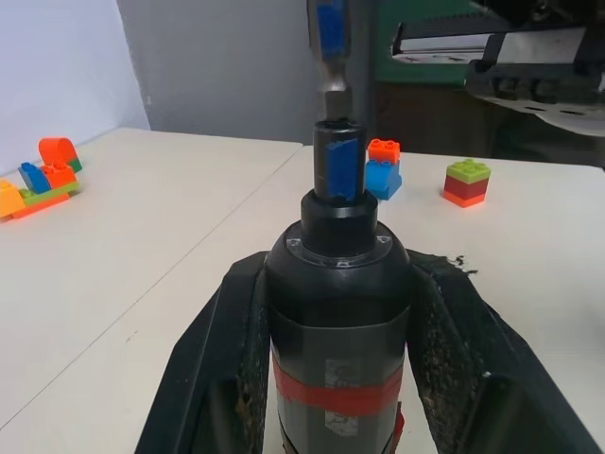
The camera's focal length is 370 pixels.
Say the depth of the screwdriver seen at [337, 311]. 7.3 centimeters
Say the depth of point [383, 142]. 40.9 centimeters
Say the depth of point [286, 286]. 7.6 centimeters
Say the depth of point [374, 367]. 8.0 centimeters
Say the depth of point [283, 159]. 54.1 centimeters
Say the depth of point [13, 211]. 42.1 centimeters
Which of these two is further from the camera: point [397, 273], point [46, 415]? point [46, 415]
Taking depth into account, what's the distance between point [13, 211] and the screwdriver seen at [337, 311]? 48.6 centimeters
